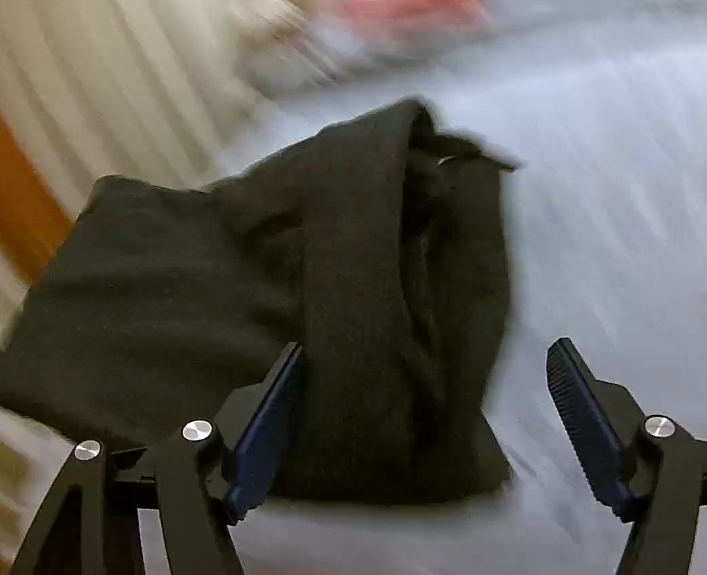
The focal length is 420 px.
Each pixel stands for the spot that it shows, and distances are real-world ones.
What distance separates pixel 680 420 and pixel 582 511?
10.1 centimetres

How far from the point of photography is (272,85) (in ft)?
6.57

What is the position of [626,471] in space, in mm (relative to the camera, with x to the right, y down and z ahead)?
(51, 39, 64)

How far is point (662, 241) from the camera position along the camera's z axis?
0.35 metres

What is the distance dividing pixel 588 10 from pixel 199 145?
5.005 ft

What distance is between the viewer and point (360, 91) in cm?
108.5

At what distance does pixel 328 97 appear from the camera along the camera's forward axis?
1.16 m

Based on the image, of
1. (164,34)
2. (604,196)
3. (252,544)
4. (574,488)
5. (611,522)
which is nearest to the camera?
(611,522)

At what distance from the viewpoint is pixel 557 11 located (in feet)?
2.87

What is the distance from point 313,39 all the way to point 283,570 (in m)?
2.05

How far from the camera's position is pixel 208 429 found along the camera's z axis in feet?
0.27

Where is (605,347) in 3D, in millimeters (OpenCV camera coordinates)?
(215, 58, 312)

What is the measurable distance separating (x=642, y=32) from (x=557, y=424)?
96.5cm

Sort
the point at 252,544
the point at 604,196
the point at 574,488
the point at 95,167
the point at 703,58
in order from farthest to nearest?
the point at 95,167 > the point at 703,58 > the point at 604,196 > the point at 252,544 > the point at 574,488

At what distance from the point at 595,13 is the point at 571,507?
1.18 metres

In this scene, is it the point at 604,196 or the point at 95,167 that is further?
the point at 95,167

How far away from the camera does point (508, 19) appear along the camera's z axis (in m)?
0.93

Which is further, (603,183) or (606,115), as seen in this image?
(606,115)

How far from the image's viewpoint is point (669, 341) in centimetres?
27.9

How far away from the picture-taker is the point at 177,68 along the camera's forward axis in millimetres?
1493

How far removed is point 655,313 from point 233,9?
7.475ft

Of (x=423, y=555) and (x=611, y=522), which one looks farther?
(x=423, y=555)

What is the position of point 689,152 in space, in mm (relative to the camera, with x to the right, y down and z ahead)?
(445, -172, 403)
